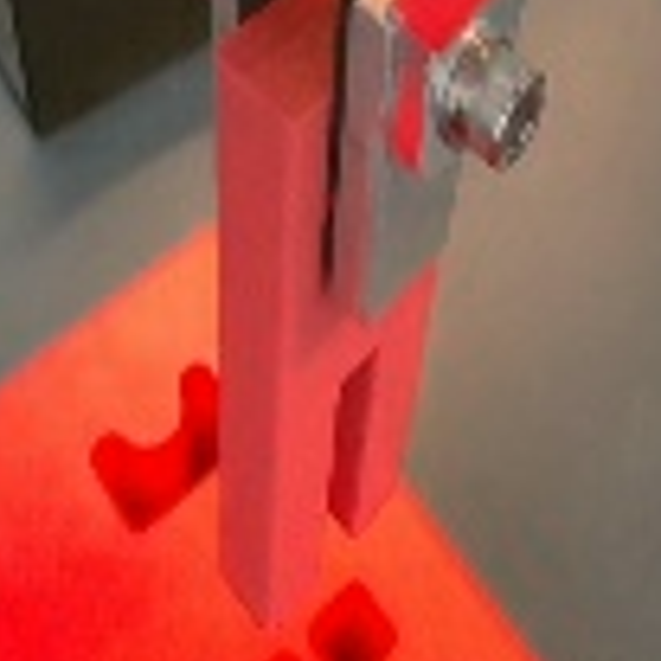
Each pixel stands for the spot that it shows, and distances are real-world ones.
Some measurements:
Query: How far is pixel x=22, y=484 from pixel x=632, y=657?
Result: 19.5 cm
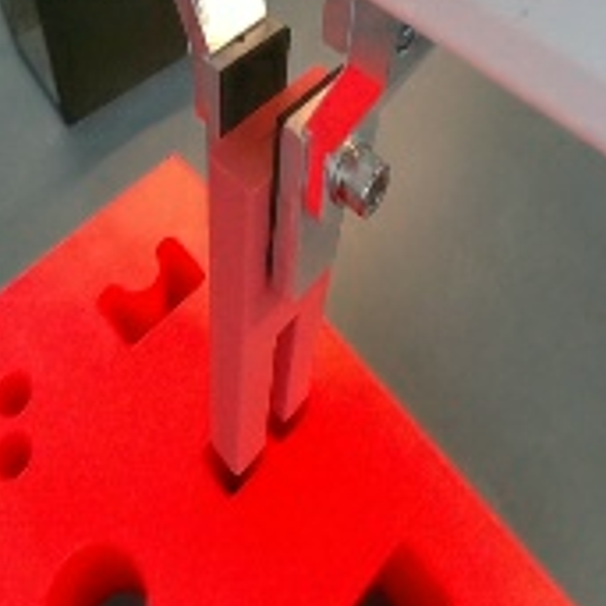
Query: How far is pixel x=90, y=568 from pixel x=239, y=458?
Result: 6.7 cm
